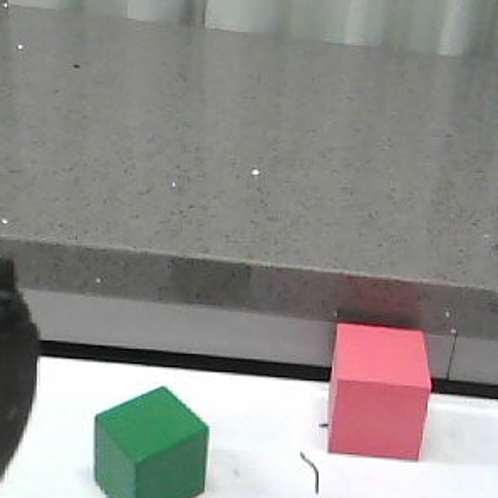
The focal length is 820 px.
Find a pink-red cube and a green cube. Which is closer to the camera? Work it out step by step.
Pink-red cube: pixel (381, 379), depth ≈ 51.5 cm
Green cube: pixel (150, 438), depth ≈ 46.4 cm
Depths: 46.4 < 51.5
Answer: green cube
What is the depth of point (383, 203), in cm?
67.1
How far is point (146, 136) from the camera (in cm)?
74.9
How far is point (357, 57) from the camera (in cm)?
109.3
